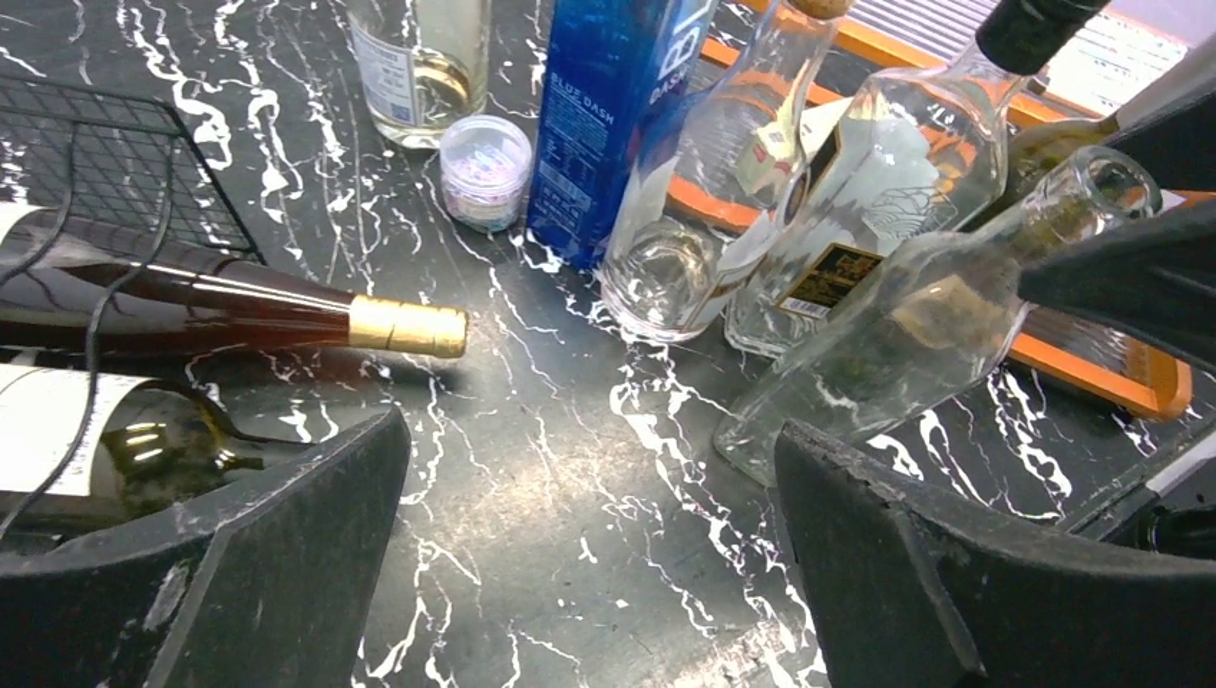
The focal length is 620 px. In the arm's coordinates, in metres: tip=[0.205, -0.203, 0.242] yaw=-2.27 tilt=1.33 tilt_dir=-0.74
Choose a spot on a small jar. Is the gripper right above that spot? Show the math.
Small jar: at (485, 151)
Where the gripper would land: (515, 552)
Offset right in the picture ≈ -0.039 m
Offset up in the picture ≈ 0.242 m
Picture right, in the arm's axes = (cos(yaw), sin(yaw)) = (cos(-2.27), sin(-2.27)) = (-0.644, -0.765)
Picture up, in the arm's axes = (-sin(yaw), cos(yaw)) = (0.765, -0.644)
Move = offset right · picture right + offset up · picture up = -0.039 · (-0.644, -0.765) + 0.242 · (0.765, -0.644) = (0.210, -0.126) m
Target = tip + move = (0.205, -0.203) + (0.210, -0.126) = (0.415, -0.329) m
Distance to move = √(0.210² + (-0.126)²) = 0.245 m
Lined up (within 0.02 m)? 0.245 ≥ 0.02, so no
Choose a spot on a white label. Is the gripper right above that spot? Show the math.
White label: at (40, 422)
Where the gripper would land: (515, 552)
Offset right in the picture ≈ -0.208 m
Offset up in the picture ≈ 0.034 m
Picture right, in the arm's axes = (cos(yaw), sin(yaw)) = (cos(-2.27), sin(-2.27)) = (-0.644, -0.765)
Picture up, in the arm's axes = (-sin(yaw), cos(yaw)) = (0.765, -0.644)
Move = offset right · picture right + offset up · picture up = -0.208 · (-0.644, -0.765) + 0.034 · (0.765, -0.644) = (0.160, 0.137) m
Target = tip + move = (0.205, -0.203) + (0.160, 0.137) = (0.365, -0.066) m
Distance to move = √(0.160² + 0.137²) = 0.211 m
Lined up (within 0.02 m)? 0.211 ≥ 0.02, so no
